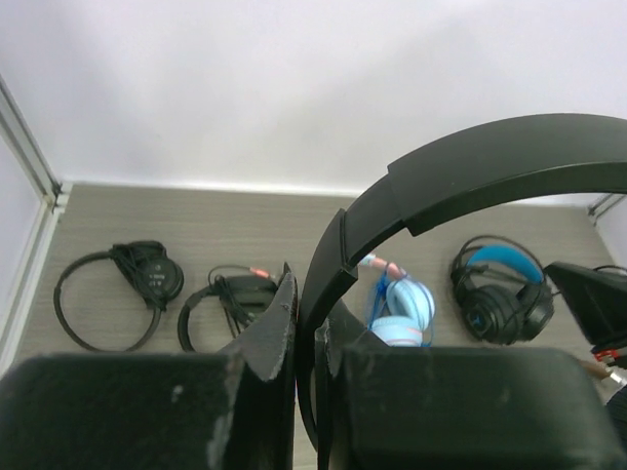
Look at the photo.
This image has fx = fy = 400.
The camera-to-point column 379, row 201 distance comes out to 87 mm.
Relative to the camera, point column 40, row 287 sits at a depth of 620 mm.
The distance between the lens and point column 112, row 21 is 517 mm.
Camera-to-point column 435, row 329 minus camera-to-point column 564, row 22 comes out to 129 mm.
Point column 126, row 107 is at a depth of 626 mm.
